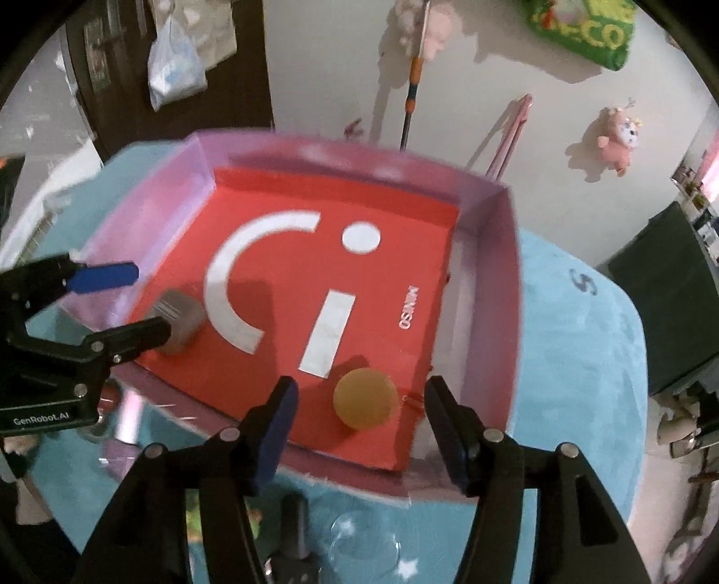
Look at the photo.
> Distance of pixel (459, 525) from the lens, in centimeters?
13.5 cm
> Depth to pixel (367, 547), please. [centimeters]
12.8 cm
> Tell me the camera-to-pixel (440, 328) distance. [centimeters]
19.7 cm
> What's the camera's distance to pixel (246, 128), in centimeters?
96.1 cm
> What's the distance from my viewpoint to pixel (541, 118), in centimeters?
63.1 cm
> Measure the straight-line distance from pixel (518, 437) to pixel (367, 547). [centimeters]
13.1 cm
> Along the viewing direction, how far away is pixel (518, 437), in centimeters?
16.3 cm
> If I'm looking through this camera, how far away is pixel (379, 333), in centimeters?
19.4 cm
